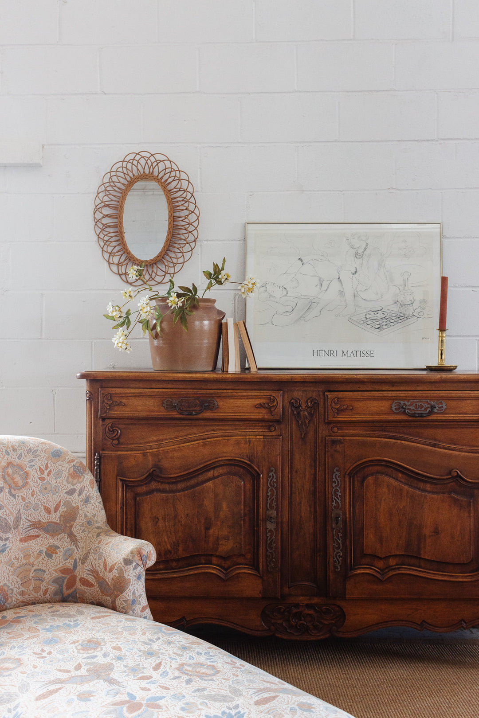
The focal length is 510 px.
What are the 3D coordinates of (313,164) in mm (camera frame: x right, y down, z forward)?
(301, -789, 2080)

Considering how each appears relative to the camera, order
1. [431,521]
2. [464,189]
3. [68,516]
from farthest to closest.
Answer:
[464,189]
[431,521]
[68,516]

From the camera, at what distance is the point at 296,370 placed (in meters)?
2.02

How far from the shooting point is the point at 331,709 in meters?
0.81

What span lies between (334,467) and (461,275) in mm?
1013

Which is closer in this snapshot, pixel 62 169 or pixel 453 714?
pixel 453 714

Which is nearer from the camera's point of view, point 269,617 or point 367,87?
point 269,617

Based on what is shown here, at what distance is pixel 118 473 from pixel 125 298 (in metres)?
0.72

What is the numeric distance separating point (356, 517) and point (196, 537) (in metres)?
0.51

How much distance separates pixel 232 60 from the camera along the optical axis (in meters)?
2.07

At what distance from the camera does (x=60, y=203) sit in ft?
6.95

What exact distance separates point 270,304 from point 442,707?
1438 millimetres

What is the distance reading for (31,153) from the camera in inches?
82.4

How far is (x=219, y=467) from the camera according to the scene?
163 centimetres

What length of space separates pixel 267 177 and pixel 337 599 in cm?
158

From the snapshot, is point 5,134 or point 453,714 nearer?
point 453,714

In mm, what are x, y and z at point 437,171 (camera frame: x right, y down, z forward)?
(798, -755, 2072)

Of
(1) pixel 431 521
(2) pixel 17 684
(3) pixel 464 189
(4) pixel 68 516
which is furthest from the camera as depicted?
(3) pixel 464 189

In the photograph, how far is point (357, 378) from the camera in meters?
1.61

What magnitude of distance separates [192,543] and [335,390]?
26.0 inches

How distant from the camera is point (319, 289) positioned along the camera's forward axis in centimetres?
207

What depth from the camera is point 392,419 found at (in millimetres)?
1625

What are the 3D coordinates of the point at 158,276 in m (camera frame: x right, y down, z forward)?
(-0.33, -0.34, 2.12)
